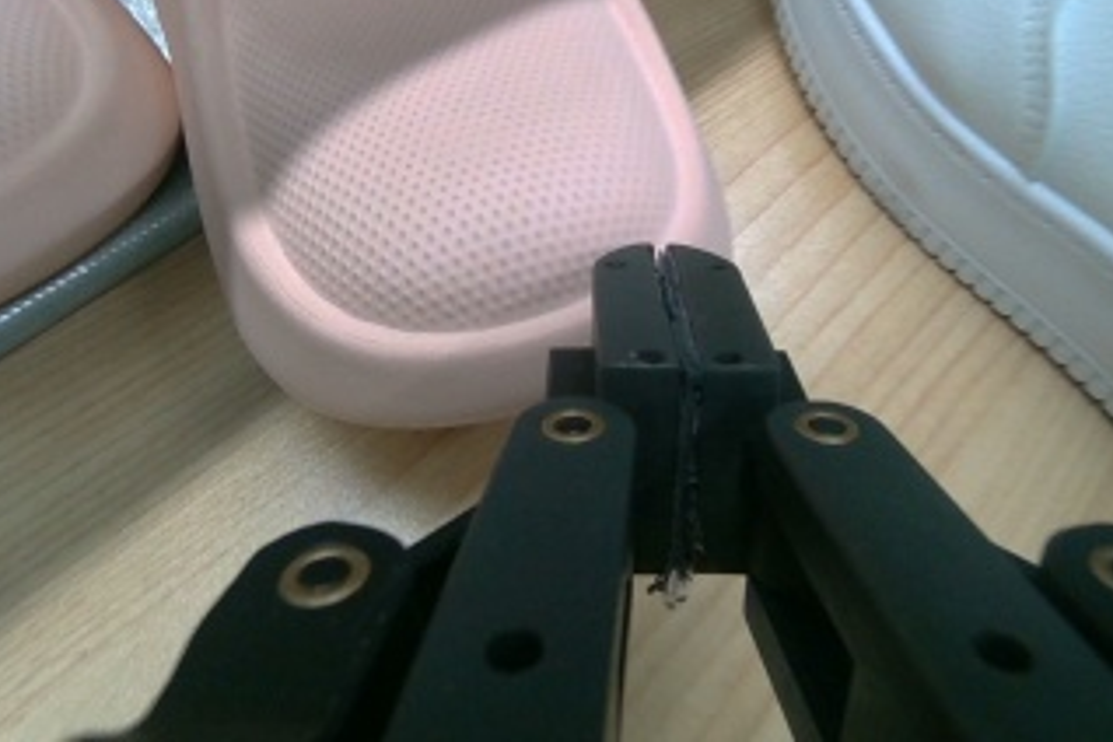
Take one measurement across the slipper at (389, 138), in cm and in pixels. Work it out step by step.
Physical span ≈ 8.4 cm
Endpoints: (198, 190), (665, 65)
Apparent span = sqrt((665 - 198)^2 + (190 - 65)^2) = 483 px
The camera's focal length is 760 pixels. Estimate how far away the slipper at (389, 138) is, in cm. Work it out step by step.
Depth = focal length * physical span / apparent span = 760 * 8.4 / 483 = 13.2 cm
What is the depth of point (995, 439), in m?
0.16
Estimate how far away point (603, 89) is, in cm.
13.5
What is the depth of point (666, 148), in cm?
12.1
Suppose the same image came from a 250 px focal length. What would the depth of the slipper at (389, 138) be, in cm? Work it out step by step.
Depth = focal length * physical span / apparent span = 250 * 8.4 / 483 = 4.3 cm
